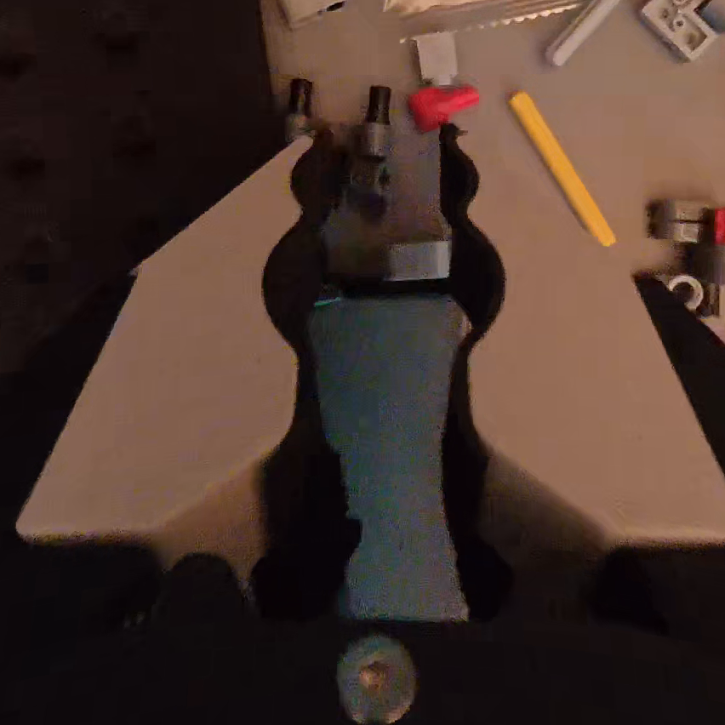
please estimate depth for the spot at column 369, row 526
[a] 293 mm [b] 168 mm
[b] 168 mm
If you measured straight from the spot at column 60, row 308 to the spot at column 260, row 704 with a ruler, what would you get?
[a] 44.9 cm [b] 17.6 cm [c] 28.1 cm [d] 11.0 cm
[d] 11.0 cm
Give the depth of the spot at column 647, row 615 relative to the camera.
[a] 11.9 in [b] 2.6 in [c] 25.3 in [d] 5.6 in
[b] 2.6 in
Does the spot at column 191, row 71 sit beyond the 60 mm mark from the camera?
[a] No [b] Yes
[b] Yes
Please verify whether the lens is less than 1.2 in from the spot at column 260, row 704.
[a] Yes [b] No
[b] No
